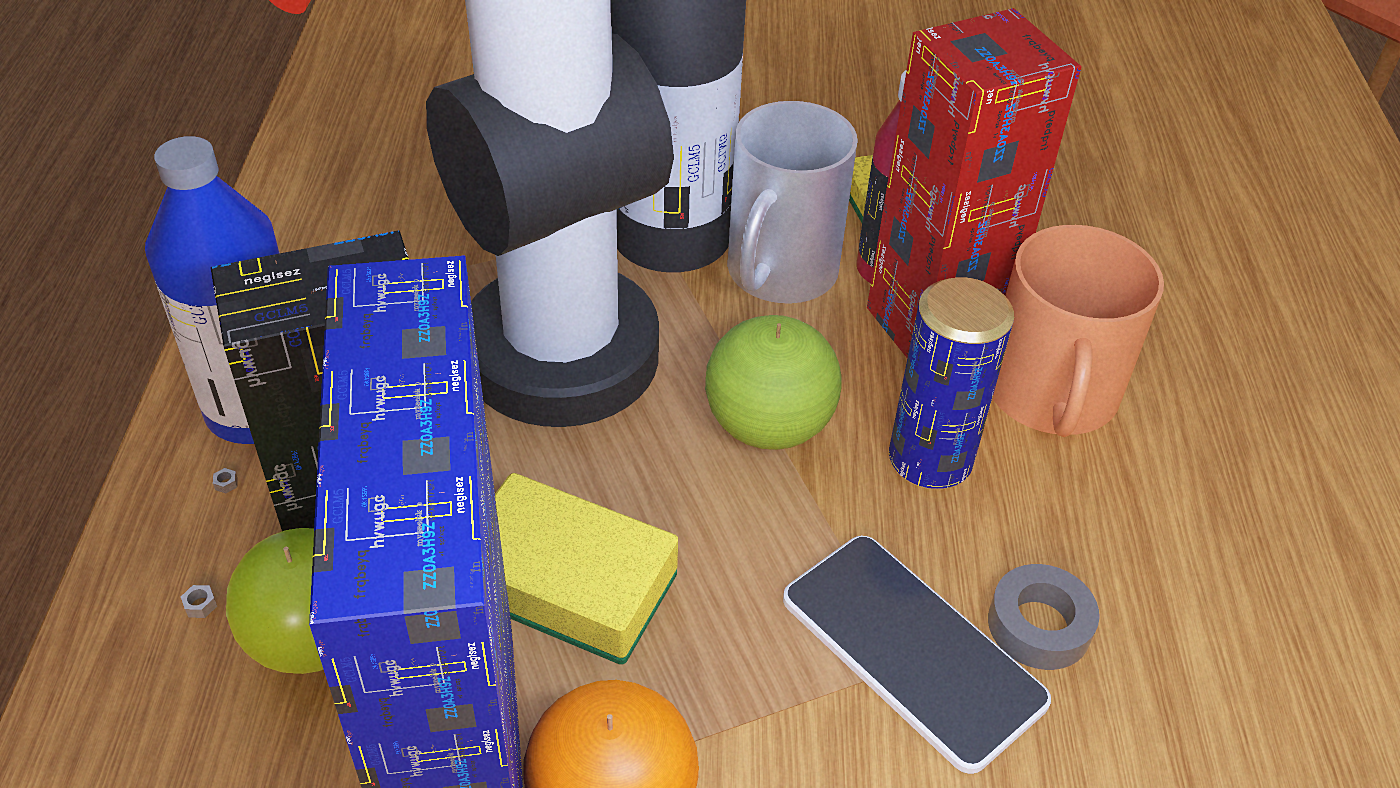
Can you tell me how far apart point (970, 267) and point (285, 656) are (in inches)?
18.32

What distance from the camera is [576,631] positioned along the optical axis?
0.725 metres

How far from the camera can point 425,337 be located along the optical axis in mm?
509

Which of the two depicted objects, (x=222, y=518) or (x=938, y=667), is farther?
(x=222, y=518)

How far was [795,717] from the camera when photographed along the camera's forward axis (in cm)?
71.3

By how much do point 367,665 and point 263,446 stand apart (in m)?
0.288

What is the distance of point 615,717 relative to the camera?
2.039ft

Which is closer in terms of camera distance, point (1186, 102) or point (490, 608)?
point (490, 608)

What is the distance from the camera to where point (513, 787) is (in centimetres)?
54.2

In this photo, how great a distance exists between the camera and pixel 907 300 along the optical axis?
0.878 m

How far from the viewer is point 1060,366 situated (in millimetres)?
819

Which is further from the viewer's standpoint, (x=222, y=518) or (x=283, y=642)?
(x=222, y=518)

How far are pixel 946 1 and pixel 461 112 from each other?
658 millimetres

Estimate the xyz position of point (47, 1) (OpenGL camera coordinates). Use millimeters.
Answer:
(-1203, 724, -2466)

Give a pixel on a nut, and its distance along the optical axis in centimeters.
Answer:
[223, 476], 81.0 centimeters

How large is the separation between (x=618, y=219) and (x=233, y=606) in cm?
39.4

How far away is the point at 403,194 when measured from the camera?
100.7 centimetres

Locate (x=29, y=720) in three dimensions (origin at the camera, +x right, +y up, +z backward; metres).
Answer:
(-0.350, -0.170, -0.698)
